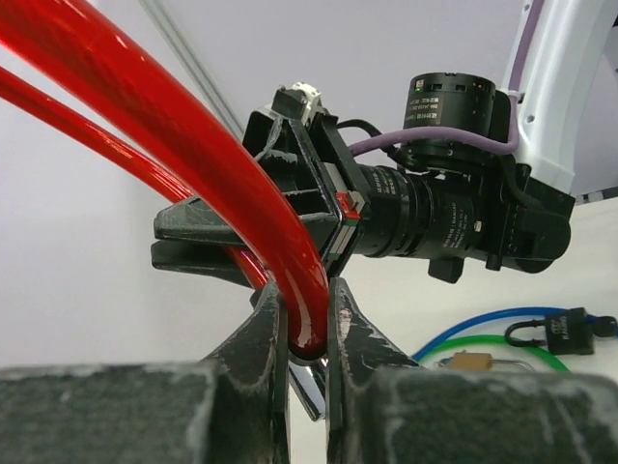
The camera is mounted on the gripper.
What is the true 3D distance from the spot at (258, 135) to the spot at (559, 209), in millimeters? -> 225
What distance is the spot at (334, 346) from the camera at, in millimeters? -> 89
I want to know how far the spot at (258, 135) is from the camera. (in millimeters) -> 308
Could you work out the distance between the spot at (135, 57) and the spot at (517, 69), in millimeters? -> 321
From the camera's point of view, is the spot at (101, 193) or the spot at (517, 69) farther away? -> spot at (101, 193)
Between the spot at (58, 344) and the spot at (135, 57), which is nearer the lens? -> spot at (135, 57)
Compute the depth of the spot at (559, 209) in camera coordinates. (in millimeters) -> 295
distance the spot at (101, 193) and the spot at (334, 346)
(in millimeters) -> 763
